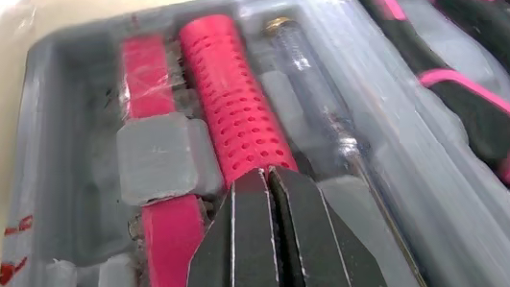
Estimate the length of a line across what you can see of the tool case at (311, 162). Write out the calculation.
Actual size ≈ 13.2 cm
Edge pixels: (15, 162), (481, 162)
Size in pixels = 481 - 15 = 466 px
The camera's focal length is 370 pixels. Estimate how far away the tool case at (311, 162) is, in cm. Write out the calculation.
Distance = focal length * actual size / size in pixels = 370 * 13.2 / 466 = 10.5 cm
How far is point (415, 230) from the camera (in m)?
0.093
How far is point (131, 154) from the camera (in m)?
0.105
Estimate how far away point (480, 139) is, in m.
0.105
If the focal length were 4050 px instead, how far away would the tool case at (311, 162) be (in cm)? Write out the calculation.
Distance = focal length * actual size / size in pixels = 4050 * 13.2 / 466 = 114.7 cm
